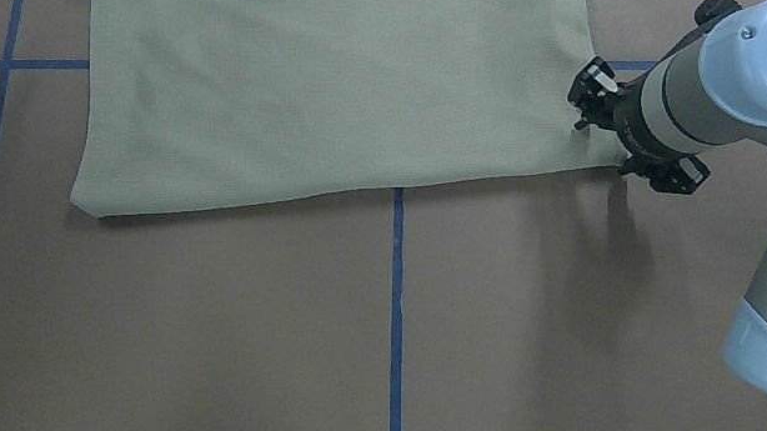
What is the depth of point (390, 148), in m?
0.847
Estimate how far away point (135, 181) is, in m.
0.826
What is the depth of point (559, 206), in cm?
84.8
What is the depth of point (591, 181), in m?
0.858
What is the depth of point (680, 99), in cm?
59.4
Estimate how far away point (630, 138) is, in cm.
69.3
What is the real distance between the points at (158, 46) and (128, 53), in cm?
3.1
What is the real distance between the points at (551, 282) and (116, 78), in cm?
47.5
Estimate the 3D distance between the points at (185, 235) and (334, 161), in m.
0.157
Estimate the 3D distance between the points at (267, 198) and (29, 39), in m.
0.311
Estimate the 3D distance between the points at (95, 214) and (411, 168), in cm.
30.3
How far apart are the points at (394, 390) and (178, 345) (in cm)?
20.1
